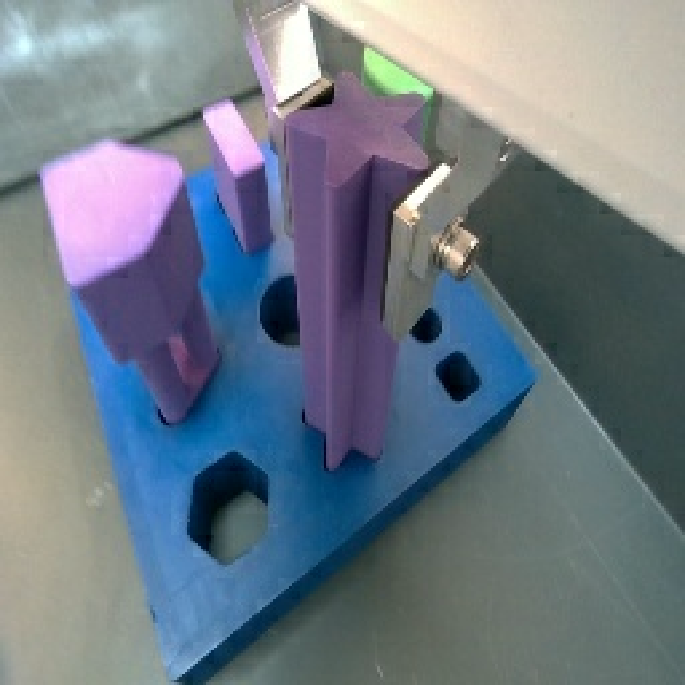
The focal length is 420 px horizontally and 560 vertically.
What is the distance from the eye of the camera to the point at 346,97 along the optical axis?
0.430ft

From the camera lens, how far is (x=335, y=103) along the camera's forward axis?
0.13 m

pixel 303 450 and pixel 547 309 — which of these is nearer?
pixel 303 450

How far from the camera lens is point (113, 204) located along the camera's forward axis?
15.7cm

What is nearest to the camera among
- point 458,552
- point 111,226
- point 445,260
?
point 445,260

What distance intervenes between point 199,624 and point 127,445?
82 millimetres

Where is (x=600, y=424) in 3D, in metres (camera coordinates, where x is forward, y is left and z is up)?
(0.293, -0.188, -0.043)

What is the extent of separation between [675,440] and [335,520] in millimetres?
217

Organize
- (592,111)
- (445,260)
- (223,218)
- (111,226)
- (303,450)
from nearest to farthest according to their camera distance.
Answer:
(592,111), (445,260), (111,226), (303,450), (223,218)

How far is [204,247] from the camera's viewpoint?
284 millimetres

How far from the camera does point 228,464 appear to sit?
231mm

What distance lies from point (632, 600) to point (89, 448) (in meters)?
0.35

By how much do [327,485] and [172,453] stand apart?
0.08 metres

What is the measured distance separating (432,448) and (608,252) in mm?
154

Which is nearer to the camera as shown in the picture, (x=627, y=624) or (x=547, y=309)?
(x=627, y=624)

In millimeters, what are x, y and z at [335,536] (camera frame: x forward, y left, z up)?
(209, -1, -73)

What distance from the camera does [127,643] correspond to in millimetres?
229

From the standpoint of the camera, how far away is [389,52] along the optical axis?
0.290 feet

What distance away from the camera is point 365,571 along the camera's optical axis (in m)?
0.25

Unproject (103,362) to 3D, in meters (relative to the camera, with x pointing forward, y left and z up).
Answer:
(0.243, 0.136, -0.009)

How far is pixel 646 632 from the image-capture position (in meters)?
0.24

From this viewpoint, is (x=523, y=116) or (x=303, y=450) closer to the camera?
(x=523, y=116)

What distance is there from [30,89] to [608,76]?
451 millimetres
